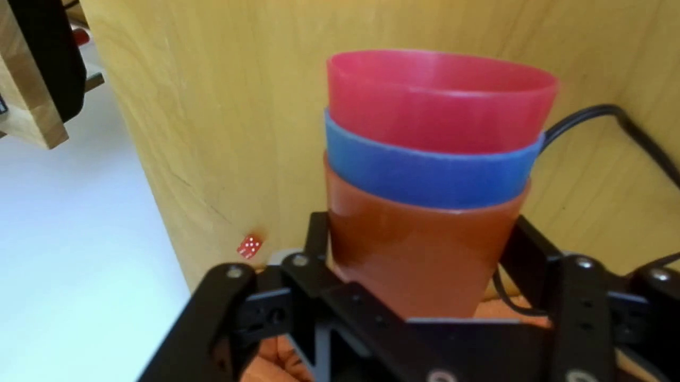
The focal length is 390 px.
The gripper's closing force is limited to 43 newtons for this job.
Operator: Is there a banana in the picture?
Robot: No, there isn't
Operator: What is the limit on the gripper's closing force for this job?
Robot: The closing force is limited to 43 newtons.
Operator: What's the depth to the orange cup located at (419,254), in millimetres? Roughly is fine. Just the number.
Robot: 127
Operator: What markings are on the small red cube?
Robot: White dots
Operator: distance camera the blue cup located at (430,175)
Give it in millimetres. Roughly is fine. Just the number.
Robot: 111
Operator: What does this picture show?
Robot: A black gripper holds a stack of pink-red, blue and orange cups in front of a light wooden surface, with a small red die and a black cable nearby.
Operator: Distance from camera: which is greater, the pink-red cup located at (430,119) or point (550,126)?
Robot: point (550,126)
